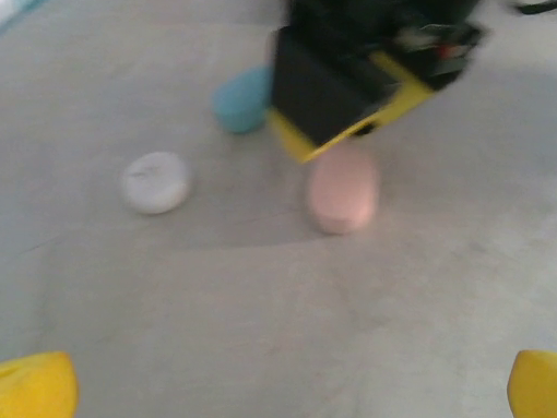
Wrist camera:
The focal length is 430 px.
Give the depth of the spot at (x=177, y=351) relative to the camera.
25.3 cm
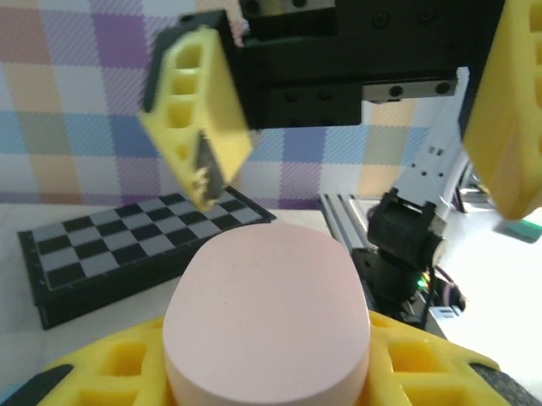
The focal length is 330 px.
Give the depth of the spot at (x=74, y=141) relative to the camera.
67.2 cm
